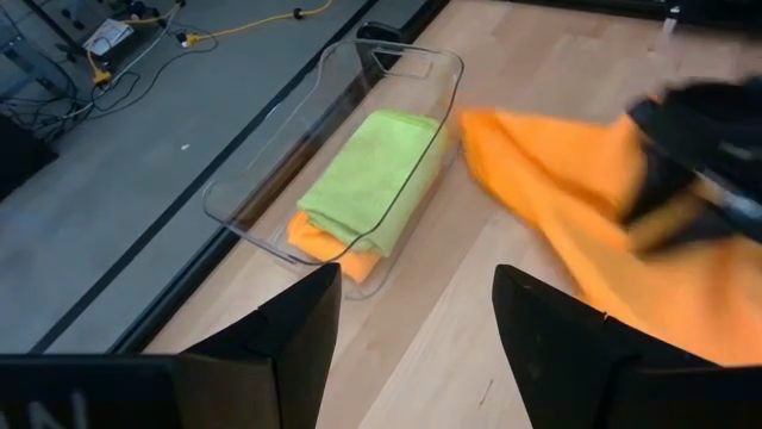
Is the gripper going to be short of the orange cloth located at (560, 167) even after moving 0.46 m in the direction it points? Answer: no
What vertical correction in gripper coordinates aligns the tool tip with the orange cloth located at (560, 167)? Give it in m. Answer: 0.028 m down
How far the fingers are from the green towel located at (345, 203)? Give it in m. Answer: 0.275 m
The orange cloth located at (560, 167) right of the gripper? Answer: yes
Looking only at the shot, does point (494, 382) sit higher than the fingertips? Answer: no
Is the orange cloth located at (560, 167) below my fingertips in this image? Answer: no
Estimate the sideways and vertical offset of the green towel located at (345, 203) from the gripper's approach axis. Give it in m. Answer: 0.049 m left, 0.060 m down
